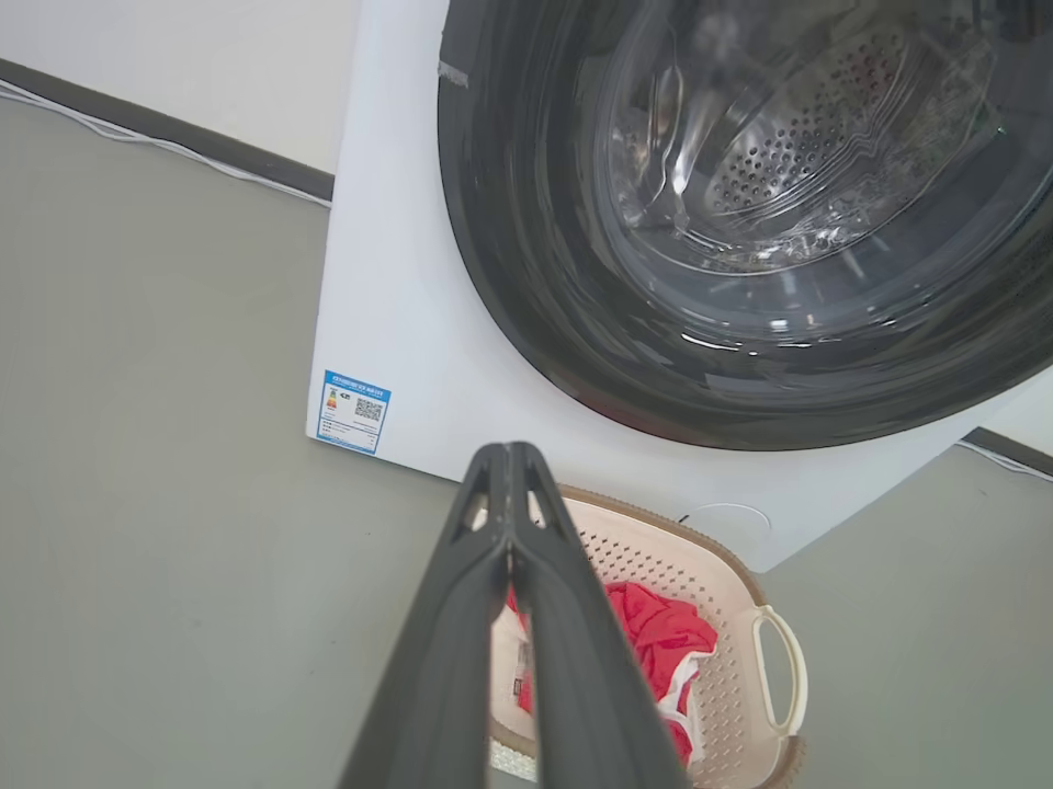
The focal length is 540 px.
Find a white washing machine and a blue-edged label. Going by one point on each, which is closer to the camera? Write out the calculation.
White washing machine: pixel (729, 228), depth: about 45.1 cm
Blue-edged label: pixel (354, 401), depth: about 57.1 cm
Depths: 45.1 < 57.1
Closer to the camera: white washing machine
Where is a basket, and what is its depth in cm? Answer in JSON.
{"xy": [646, 551], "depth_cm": 61.0}
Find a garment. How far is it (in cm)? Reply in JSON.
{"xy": [671, 637], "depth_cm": 54.2}
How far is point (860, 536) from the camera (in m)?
0.895
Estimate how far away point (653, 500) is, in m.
0.643
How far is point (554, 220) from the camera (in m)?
0.410
